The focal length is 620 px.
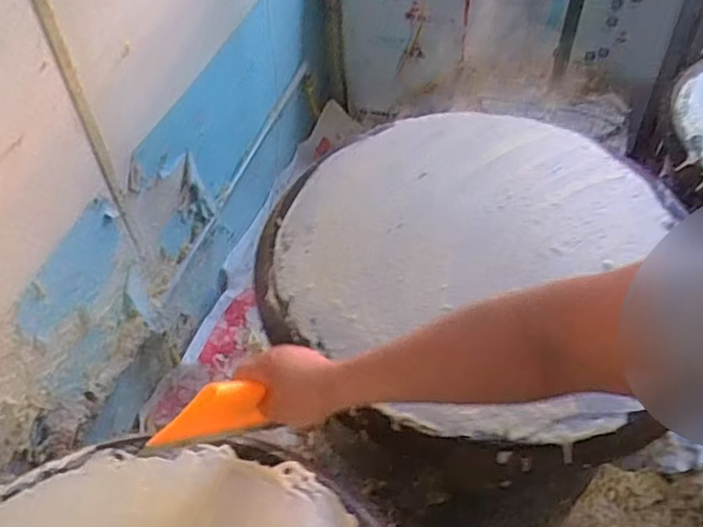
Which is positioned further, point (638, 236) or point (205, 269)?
point (205, 269)

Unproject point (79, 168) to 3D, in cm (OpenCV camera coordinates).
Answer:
(-47.1, -16.6, 106.2)

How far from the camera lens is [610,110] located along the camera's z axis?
178.6 cm

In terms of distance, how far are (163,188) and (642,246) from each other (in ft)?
3.13

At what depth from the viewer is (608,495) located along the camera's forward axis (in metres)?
1.42

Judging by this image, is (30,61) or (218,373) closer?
(30,61)

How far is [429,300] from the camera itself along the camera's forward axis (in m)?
0.83

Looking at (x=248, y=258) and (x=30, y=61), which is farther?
(x=248, y=258)

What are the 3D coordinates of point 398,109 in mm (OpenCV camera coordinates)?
(177, -580, 2330)

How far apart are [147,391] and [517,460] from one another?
3.224 ft

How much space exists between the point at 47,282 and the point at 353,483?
2.040 ft

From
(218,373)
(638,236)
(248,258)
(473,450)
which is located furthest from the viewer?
(248,258)

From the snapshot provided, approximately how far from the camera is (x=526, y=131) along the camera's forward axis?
1.08 meters

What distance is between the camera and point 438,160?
40.60 inches

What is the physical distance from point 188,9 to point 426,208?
0.97m

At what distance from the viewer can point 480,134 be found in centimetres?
107.0

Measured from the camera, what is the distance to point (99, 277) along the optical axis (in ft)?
3.94

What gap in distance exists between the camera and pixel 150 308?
1377 millimetres

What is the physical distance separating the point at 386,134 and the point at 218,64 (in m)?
0.62

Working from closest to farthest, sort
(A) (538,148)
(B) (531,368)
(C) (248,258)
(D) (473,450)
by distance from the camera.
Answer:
(B) (531,368), (D) (473,450), (A) (538,148), (C) (248,258)

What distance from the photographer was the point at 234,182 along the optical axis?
1.70 m

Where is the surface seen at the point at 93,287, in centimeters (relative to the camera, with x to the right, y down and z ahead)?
(-49.8, 4.6, 118.2)

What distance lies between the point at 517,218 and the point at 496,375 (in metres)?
0.48
